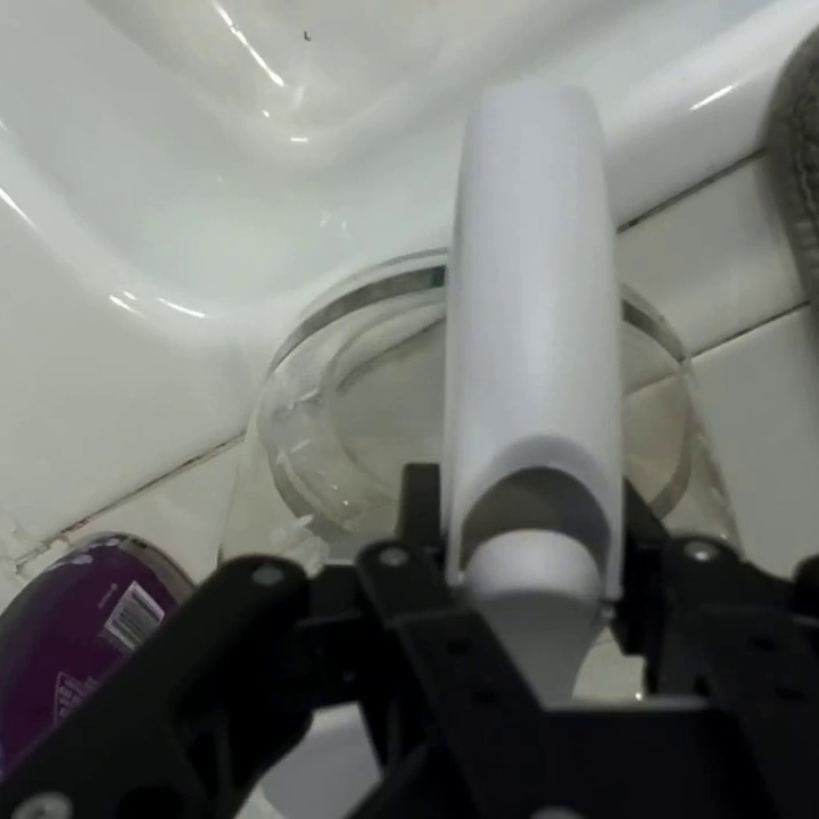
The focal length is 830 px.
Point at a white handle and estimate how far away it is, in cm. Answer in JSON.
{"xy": [534, 308], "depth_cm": 14.6}
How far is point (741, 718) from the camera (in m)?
0.086
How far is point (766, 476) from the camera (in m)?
0.317
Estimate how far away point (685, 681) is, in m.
0.109
